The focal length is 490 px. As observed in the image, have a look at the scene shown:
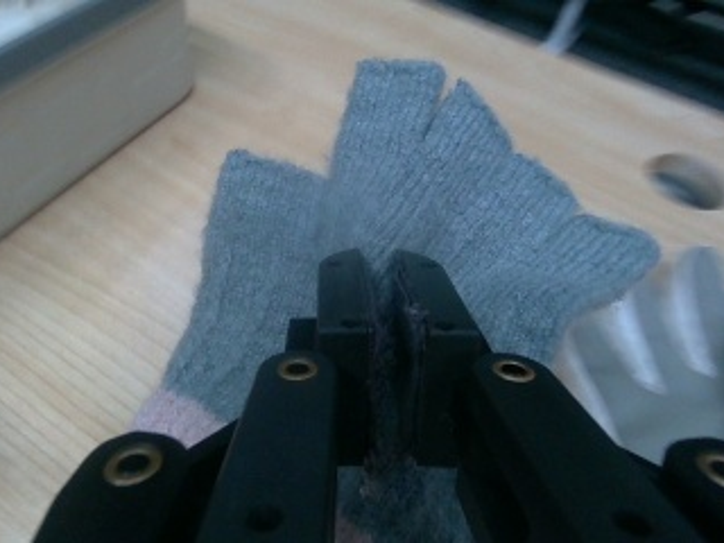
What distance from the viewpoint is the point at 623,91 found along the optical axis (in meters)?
0.37

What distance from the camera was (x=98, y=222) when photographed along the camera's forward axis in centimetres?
24.8

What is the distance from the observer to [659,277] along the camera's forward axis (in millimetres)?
239

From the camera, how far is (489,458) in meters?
0.07

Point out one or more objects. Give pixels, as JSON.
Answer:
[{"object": "grey glove", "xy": [415, 213]}]

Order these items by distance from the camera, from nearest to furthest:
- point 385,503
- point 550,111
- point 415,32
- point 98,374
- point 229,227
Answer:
point 385,503 → point 229,227 → point 98,374 → point 550,111 → point 415,32

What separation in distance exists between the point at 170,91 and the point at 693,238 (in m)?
0.32

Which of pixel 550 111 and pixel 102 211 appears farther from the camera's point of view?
pixel 550 111

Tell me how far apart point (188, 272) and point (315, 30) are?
0.23m

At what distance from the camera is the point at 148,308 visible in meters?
0.23

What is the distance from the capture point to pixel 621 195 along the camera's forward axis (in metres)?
0.31

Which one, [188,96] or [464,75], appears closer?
[188,96]

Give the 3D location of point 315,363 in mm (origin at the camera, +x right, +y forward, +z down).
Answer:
(-7, 72, 13)

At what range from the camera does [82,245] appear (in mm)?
239

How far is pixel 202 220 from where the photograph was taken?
258mm

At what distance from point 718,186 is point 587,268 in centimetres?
22.2

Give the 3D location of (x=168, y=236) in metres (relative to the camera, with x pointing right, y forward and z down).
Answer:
(-0.101, 0.249, -0.018)

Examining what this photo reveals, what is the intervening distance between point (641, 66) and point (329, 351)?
180.7 cm
